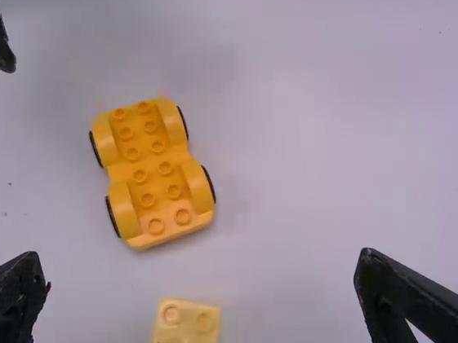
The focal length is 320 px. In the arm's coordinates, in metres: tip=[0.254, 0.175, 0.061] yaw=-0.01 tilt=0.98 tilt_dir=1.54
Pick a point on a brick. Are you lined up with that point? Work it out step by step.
Brick: at (187, 323)
Going straight down, the gripper lands at: (195, 300)
Offset right in the image ~ -0.004 m
Offset up in the image ~ -0.011 m
Image right, in the arm's axes = (cos(yaw), sin(yaw)) = (cos(-0.01), sin(-0.01)) = (1.000, -0.010)
Image up, in the arm's axes = (-sin(yaw), cos(yaw)) = (0.010, 1.000)
Move = offset right * image right + offset up * image up = -0.004 * (1.000, -0.010) + (-0.011) * (0.010, 1.000) = (-0.004, -0.011) m
Goal = tip + move = (0.254, 0.175) + (-0.004, -0.011) = (0.250, 0.164) m
Length of the move = sqrt((-0.004)**2 + (-0.011)**2) = 0.012 m
Lined up (within 0.02 m)? 0.012 < 0.02, so yes
